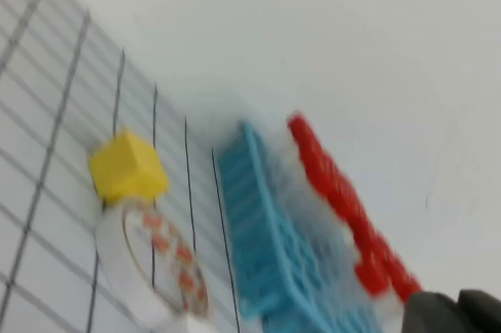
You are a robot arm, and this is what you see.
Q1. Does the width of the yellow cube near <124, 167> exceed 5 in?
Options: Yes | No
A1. No

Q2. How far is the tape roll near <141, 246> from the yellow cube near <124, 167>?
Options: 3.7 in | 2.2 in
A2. 2.2 in

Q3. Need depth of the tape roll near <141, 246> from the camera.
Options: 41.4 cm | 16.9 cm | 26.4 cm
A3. 41.4 cm

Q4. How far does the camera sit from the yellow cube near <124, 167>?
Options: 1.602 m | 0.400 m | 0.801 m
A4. 0.400 m

